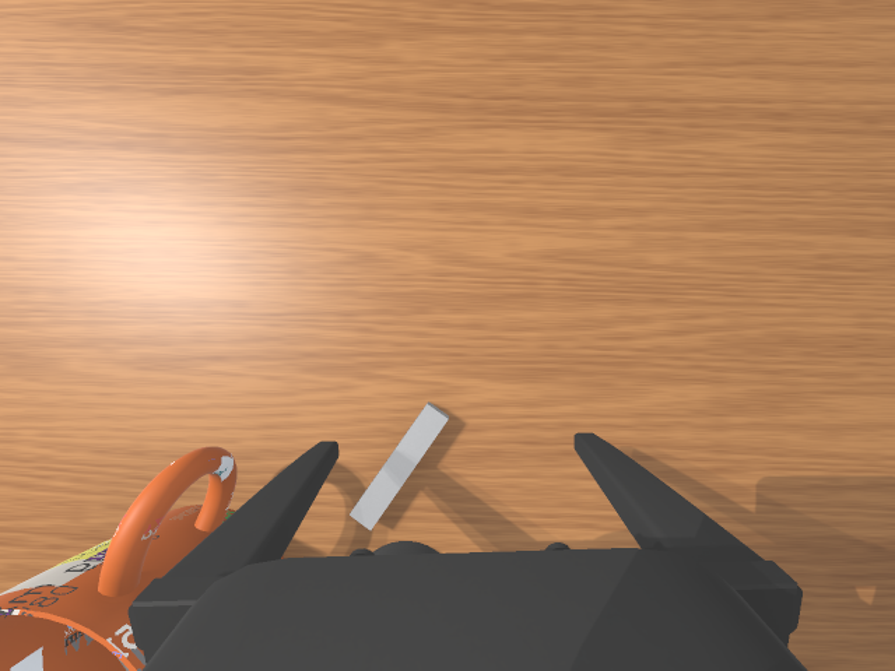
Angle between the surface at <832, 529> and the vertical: 90 degrees
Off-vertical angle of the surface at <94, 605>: 0 degrees
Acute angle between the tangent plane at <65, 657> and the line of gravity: 3 degrees
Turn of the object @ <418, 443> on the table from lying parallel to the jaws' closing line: 53 degrees
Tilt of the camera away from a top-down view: 4 degrees
